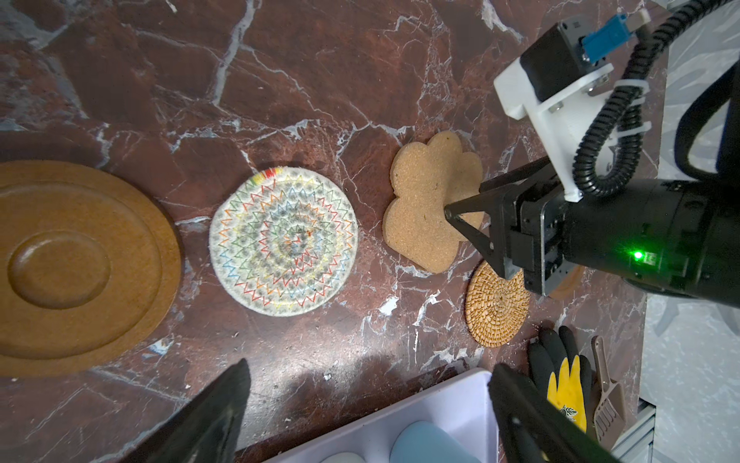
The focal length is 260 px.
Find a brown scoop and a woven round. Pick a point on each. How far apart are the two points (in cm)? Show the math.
Brown scoop: pixel (610, 423), depth ≈ 42.9 cm
Woven round: pixel (283, 227), depth ≈ 19.3 cm
Difference across the image ≈ 55.2 cm
Depth difference = 42.9 − 19.3 = 23.6 cm
Distance = √(difference across the image² + depth difference²) = √(55.2² + 23.6²) = 60.0 cm
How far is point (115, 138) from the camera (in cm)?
15.4
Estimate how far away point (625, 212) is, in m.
0.146
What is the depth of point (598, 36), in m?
0.135
